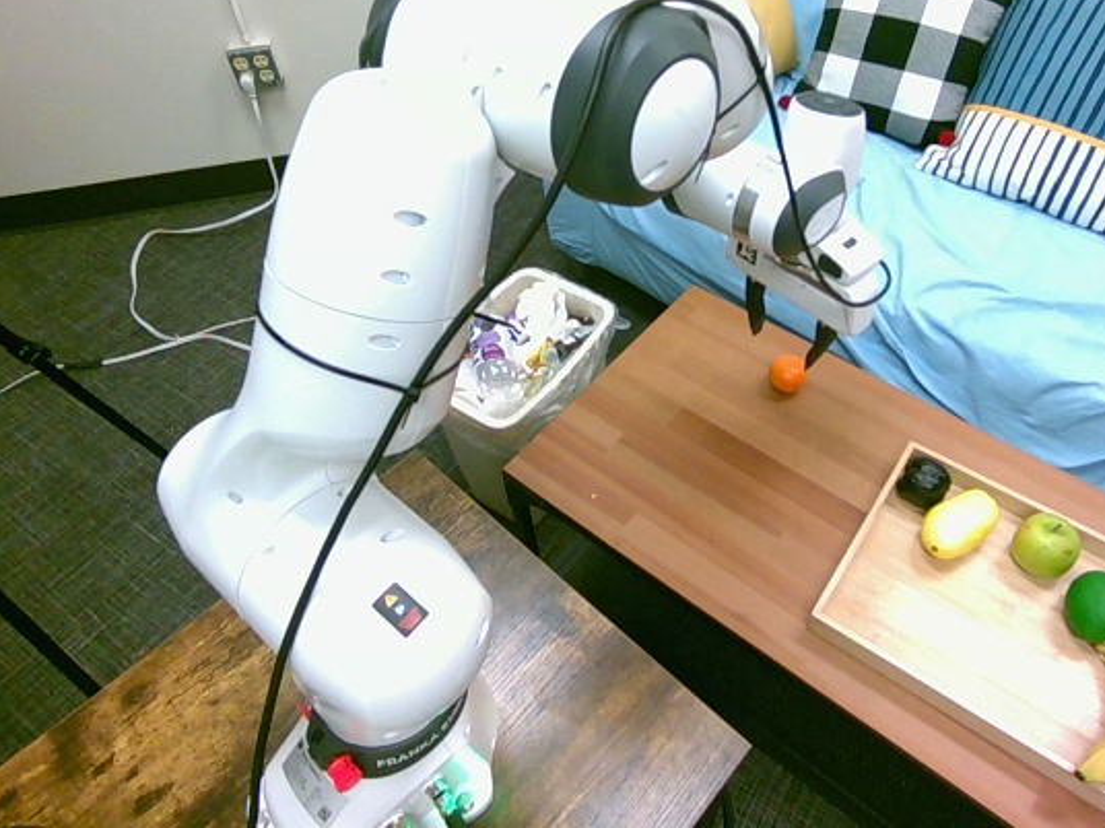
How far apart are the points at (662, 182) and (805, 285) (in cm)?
52.4
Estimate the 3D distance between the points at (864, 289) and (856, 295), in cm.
1.4
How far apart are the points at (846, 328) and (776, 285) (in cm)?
10.4
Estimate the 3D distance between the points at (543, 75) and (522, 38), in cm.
2.4
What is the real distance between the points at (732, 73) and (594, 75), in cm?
17.5
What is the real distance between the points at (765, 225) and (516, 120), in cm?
39.3
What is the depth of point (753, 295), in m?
1.03
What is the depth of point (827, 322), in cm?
95.1
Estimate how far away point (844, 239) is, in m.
0.88
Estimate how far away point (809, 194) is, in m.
0.77
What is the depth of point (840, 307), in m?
0.91
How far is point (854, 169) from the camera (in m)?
0.83
